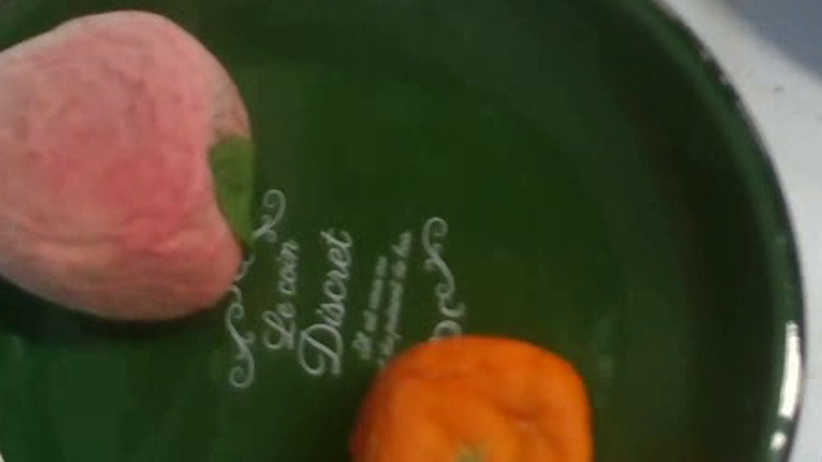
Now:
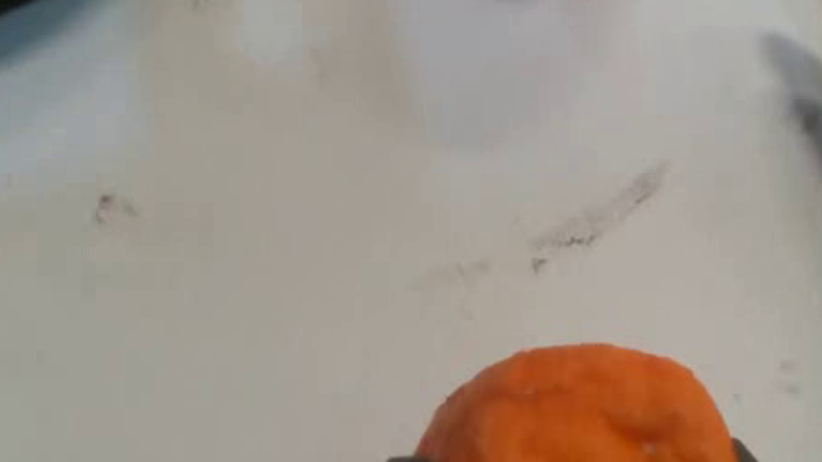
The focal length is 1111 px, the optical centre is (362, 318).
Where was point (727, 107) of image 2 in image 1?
out of view
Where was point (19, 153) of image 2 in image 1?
out of view
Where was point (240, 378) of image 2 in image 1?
out of view
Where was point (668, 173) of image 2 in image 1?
out of view
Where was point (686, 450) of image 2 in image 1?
moved
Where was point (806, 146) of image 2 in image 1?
out of view
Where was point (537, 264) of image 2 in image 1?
out of view
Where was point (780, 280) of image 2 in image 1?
out of view
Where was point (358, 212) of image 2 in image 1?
out of view
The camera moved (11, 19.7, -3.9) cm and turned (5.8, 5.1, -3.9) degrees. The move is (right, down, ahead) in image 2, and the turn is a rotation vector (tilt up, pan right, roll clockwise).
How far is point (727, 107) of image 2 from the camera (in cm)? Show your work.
In image 1: out of view, so can't triangulate
Depth by eye ≈ 32.2 cm
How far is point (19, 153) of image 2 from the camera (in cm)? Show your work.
In image 1: out of view, so can't triangulate
Depth by eye ≈ 29.9 cm
